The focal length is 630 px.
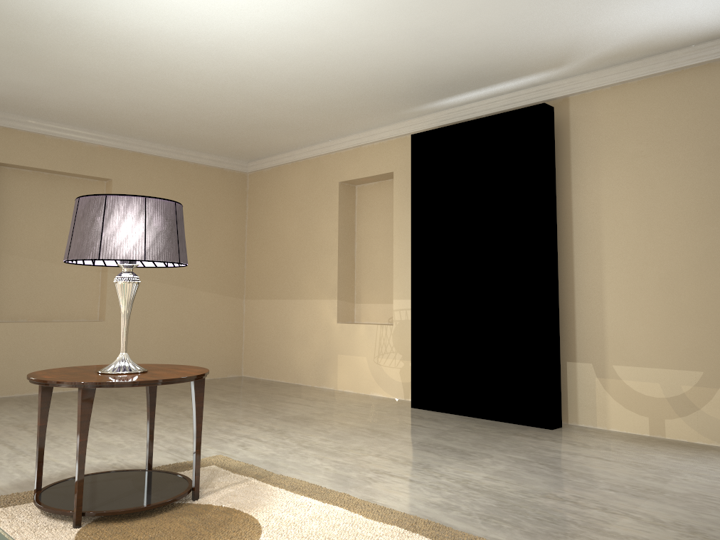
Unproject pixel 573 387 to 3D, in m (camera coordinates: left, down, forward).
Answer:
(-1.42, 0.78, 4.26)

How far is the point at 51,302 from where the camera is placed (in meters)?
5.66

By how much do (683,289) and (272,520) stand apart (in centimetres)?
281

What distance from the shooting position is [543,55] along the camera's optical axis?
3.92m

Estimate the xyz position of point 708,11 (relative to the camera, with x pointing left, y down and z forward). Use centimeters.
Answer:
(-187, -139, 332)

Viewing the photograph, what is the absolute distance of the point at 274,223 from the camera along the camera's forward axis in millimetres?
6654

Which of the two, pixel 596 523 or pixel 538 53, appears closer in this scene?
pixel 596 523

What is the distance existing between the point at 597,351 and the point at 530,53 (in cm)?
196

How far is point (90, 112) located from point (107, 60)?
1272 millimetres

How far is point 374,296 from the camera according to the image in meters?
5.90

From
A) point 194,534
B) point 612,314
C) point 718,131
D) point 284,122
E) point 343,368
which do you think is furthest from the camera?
point 343,368

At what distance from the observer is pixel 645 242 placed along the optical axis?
3950mm

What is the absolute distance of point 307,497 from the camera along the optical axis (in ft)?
8.42

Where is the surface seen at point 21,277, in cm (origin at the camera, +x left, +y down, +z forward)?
(294, 7, 549)

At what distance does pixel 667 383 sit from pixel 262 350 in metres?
4.05

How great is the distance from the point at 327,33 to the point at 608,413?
295cm

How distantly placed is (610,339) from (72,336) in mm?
4459

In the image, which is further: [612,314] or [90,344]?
[90,344]

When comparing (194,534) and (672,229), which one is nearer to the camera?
(194,534)

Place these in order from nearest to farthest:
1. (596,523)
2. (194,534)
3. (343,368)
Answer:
(194,534) < (596,523) < (343,368)

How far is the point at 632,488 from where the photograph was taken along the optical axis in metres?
2.78

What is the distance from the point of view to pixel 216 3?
10.8ft

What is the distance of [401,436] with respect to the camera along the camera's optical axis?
151 inches
